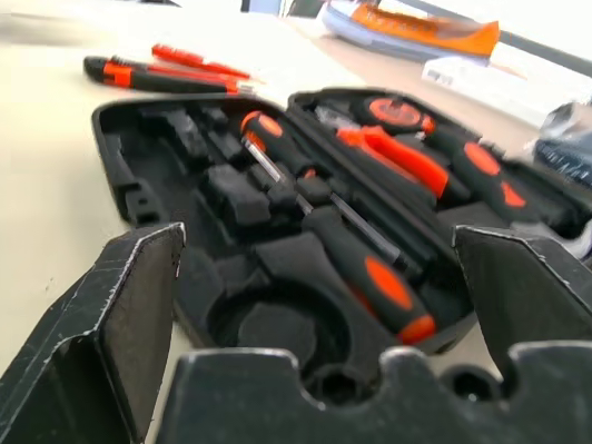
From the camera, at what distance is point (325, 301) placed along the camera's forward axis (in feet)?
0.629

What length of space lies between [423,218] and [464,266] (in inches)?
6.06

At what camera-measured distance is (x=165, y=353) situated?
8.4 centimetres

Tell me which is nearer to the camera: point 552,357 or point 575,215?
point 552,357

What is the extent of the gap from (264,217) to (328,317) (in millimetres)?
73

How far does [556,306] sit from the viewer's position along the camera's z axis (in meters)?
0.068

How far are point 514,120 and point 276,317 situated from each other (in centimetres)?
47.1

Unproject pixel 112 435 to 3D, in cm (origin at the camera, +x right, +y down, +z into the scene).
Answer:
(-2.8, 3.3, 6.5)

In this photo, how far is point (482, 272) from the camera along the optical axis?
3.62 inches

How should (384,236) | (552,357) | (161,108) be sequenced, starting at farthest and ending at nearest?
(161,108) > (384,236) > (552,357)

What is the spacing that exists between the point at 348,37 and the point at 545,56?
384 mm

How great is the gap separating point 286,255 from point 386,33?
55.4cm

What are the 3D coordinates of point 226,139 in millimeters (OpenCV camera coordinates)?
(-49, -58, 310)

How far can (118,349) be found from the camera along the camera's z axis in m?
0.063

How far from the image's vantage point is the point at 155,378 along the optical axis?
0.076 meters

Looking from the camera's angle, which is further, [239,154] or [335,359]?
[239,154]

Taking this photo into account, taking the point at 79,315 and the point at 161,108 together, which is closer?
the point at 79,315

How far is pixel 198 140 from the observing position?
28.8 centimetres

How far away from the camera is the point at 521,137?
497 millimetres

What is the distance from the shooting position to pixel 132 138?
0.296 meters

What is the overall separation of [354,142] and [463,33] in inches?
19.14

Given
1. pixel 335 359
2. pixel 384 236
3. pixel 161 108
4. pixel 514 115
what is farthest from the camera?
pixel 514 115

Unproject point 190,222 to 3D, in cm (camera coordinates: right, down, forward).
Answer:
(-5.7, 0.0, 23.7)
